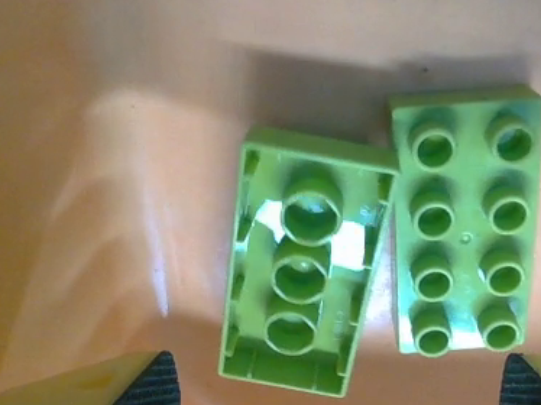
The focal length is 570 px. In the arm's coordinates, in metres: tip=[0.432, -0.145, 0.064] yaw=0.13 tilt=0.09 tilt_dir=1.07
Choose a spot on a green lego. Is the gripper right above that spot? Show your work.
Green lego: at (313, 194)
Where the gripper would land: (331, 269)
Error right in the picture ≈ -0.003 m
Error up in the picture ≈ 0.020 m
Picture right, in the arm's axes = (cos(yaw), sin(yaw)) = (cos(0.13), sin(0.13)) = (0.992, 0.130)
Picture up, in the arm's axes = (-sin(yaw), cos(yaw)) = (-0.130, 0.992)
Move = error right · picture right + error up · picture up = -0.003 · (0.992, 0.130) + 0.020 · (-0.130, 0.992) = (-0.006, 0.019) m
New position = tip + move = (0.432, -0.145) + (-0.006, 0.019) = (0.426, -0.126) m
Distance to move = √((-0.006)² + 0.019²) = 0.01992 m
Lined up (within 0.02 m)? 0.01992 < 0.02, so yes
